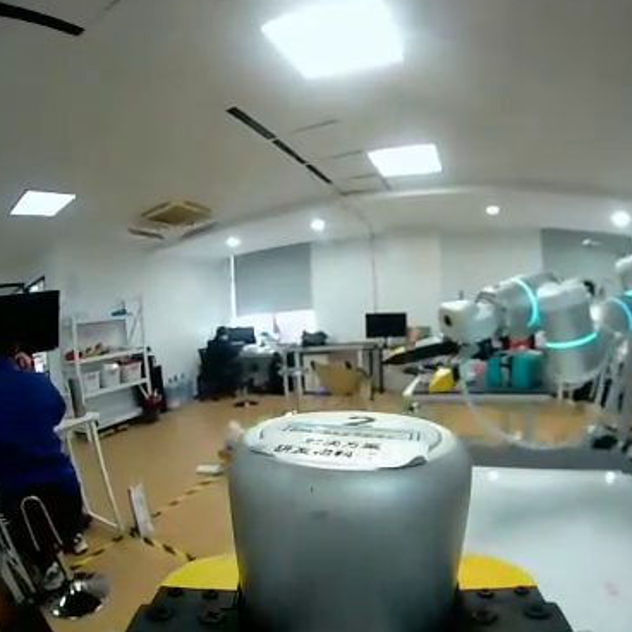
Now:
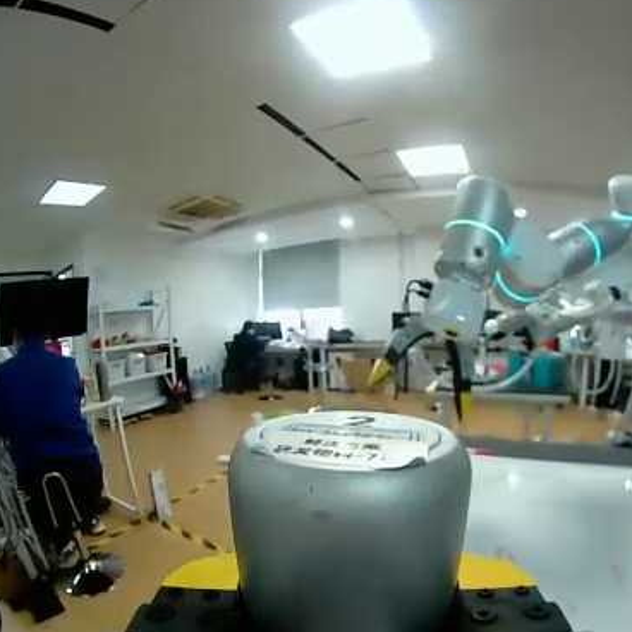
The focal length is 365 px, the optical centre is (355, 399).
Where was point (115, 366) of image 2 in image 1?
[90, 378]
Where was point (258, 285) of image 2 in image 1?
[230, 291]
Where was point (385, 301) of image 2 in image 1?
[358, 302]
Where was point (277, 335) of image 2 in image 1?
[251, 340]
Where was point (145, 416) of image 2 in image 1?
[121, 427]
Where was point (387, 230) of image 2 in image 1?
[359, 232]
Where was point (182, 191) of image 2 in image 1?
[153, 198]
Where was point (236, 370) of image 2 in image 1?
[210, 377]
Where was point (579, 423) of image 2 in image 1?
[558, 418]
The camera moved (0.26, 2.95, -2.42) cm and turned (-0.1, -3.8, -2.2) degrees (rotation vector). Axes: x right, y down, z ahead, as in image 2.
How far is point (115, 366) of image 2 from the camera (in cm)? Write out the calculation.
Match in image 1: (90, 378)
Lens distortion: too large to triangulate
Depth ≈ 386.7 cm
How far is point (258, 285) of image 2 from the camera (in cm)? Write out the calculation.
Match in image 1: (230, 291)
Lens distortion: too large to triangulate
Depth ≈ 595.7 cm
